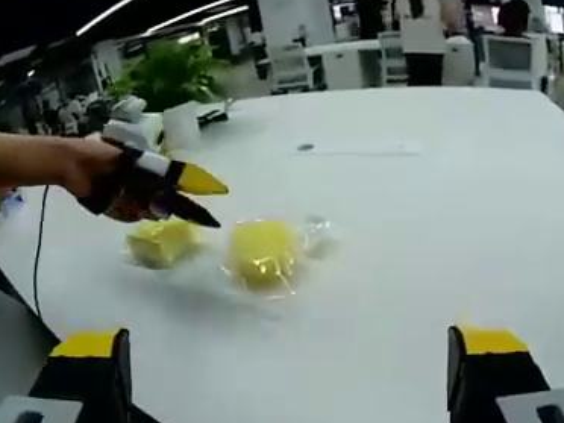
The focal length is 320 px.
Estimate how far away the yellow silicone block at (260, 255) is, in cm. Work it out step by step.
True size ≈ 7.7 cm
Opposite edges: (231, 255), (297, 255)
Size in the image = 297 - 231 = 66 px
Distance = focal length · true size / size in the image = 320 · 7.7 / 66 = 37.3 cm
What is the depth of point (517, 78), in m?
1.88
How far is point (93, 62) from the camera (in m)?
4.51
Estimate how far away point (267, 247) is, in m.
0.36
